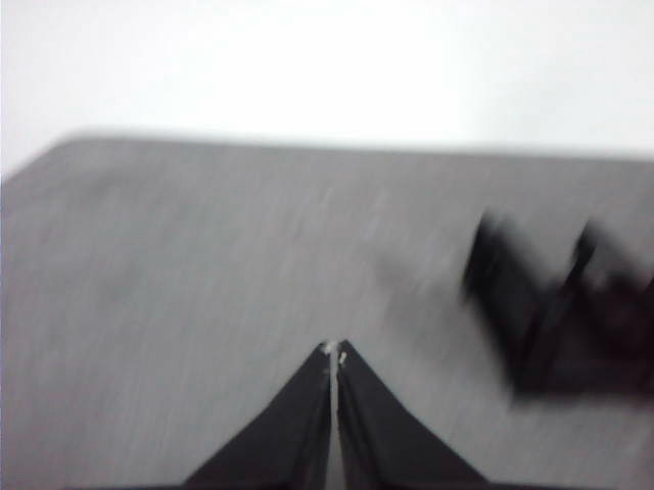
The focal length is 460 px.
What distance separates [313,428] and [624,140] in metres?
0.794

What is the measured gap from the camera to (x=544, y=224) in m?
0.504

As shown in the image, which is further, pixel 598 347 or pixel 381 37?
pixel 381 37

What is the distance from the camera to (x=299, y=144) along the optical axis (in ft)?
2.228

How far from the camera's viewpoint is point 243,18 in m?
0.611

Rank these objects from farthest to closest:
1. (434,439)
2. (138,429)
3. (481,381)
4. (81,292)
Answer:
(81,292) > (481,381) > (138,429) > (434,439)

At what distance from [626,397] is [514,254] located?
0.117 m

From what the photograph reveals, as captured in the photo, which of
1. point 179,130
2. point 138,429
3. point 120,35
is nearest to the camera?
point 138,429

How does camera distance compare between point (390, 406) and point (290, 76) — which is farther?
point (290, 76)

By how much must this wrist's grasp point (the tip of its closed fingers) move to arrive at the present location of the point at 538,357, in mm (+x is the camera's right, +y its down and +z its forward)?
(117, 36, 149)

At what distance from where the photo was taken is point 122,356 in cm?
31.3

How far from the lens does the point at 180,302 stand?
1.193 ft

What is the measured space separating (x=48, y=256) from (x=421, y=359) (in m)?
0.329

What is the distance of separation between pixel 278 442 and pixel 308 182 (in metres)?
0.501

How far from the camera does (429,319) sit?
14.22 inches

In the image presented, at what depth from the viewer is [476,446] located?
0.267 metres

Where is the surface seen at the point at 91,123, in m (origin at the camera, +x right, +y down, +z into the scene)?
(-0.358, -0.181, 0.686)

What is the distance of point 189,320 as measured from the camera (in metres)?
0.347

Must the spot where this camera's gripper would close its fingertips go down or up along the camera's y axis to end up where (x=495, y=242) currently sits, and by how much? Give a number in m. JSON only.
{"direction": "up", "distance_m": 0.032}

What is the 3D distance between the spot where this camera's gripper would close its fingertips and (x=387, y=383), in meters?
0.194

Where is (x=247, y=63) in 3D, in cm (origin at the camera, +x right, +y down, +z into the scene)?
(-12.0, -25.2, 64.2)

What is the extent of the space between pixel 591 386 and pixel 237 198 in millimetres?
378

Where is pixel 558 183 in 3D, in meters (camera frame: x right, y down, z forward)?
(0.288, -0.081, 0.602)

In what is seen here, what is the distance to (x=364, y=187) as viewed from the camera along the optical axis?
561 mm

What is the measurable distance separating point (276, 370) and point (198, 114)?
49.0 cm

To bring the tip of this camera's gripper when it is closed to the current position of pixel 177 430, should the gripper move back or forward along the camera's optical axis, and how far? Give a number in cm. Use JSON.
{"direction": "forward", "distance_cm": 14.4}

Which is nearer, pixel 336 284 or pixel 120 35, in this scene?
pixel 336 284
